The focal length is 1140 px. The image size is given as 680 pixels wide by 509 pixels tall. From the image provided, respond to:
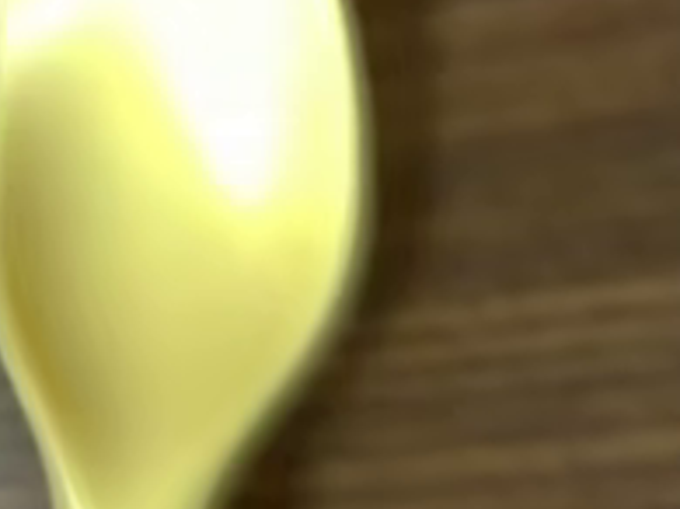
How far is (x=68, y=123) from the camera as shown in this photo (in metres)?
0.087

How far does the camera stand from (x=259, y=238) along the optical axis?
8.6 cm

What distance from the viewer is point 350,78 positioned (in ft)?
0.283

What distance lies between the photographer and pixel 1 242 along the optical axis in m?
0.088

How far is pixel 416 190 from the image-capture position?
0.099 meters

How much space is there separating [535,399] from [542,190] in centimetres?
1.8

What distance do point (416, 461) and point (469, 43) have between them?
0.036 meters

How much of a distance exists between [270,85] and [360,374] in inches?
1.08

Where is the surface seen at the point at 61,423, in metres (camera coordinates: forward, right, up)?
(0.087, -0.022, -0.013)

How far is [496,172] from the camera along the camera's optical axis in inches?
3.85

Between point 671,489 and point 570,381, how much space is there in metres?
0.012

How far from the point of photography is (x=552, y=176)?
0.319 ft

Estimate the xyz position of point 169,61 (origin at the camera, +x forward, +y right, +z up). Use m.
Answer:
(0.087, -0.013, 0.015)

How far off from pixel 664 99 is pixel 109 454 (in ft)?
0.174

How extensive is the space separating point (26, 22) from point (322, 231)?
28 mm

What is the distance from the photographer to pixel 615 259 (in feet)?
0.316

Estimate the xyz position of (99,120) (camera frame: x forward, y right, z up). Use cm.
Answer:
(8.7, -1.9, 1.0)

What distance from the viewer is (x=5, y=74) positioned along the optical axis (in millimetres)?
88
